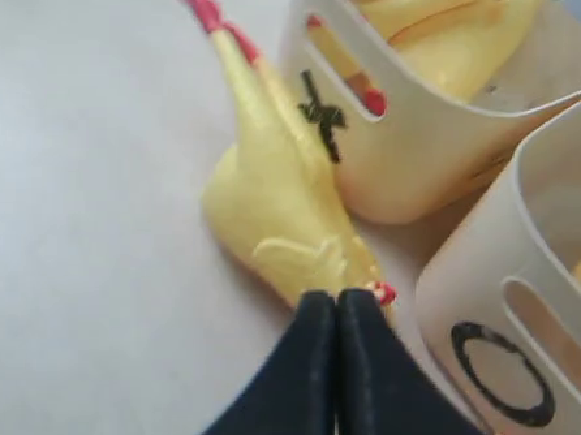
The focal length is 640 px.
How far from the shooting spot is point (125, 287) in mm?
375

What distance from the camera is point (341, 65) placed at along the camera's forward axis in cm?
38.4

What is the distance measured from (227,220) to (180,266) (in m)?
0.050

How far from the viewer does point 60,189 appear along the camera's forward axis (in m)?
0.398

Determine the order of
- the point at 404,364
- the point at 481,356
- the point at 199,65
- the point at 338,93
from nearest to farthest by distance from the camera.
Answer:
1. the point at 404,364
2. the point at 481,356
3. the point at 338,93
4. the point at 199,65

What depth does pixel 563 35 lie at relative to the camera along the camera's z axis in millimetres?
503

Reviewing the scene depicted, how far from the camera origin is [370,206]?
0.423 m

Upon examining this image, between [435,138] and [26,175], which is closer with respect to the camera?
[435,138]

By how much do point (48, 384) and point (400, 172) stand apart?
219mm

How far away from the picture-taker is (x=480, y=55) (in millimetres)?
448

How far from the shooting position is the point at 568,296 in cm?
27.5

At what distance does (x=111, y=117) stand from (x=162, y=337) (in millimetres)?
157

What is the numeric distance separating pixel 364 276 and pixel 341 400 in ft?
0.833

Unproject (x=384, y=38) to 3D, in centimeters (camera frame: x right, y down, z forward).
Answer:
(6.8, -12.9, 45.2)

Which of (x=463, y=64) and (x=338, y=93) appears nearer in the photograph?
(x=338, y=93)

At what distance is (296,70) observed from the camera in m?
0.407

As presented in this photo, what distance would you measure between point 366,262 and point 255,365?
0.276 feet

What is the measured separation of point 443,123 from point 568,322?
0.378 ft

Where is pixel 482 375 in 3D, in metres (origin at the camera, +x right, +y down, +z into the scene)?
(0.107, 0.088, 0.360)

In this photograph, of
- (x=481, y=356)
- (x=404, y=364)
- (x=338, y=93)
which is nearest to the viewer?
(x=404, y=364)

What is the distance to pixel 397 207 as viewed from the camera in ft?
1.370

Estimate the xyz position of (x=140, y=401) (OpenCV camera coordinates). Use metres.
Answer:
(-0.076, 0.093, 0.345)
